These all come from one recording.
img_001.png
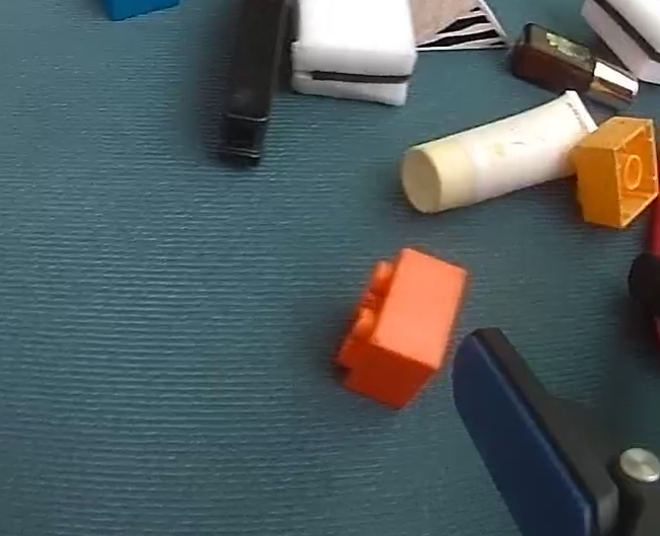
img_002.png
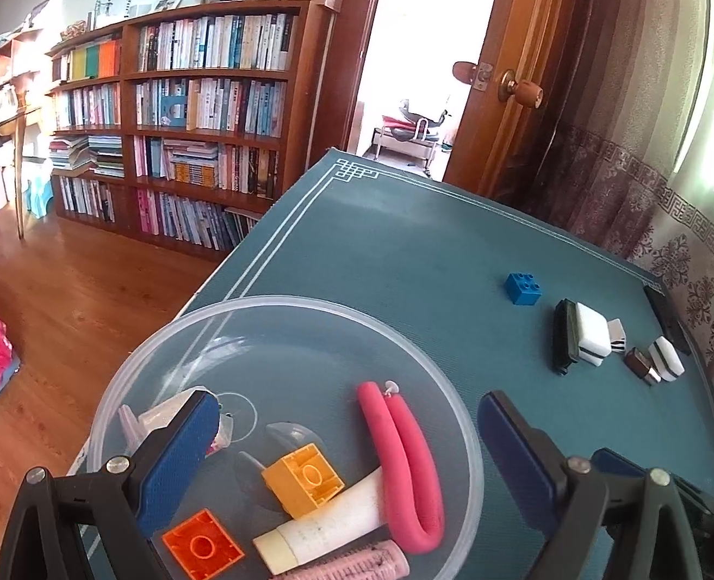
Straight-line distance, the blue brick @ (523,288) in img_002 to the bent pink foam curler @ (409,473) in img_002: 24.5 cm.
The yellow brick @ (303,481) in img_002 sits 14.5 cm from the camera.
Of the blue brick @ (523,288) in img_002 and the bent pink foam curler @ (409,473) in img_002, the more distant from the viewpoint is the blue brick.
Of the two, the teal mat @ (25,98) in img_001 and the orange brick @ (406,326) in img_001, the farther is the teal mat.
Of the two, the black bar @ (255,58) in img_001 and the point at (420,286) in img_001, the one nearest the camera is the point at (420,286) in img_001.
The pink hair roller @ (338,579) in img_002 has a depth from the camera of 11.4 cm.
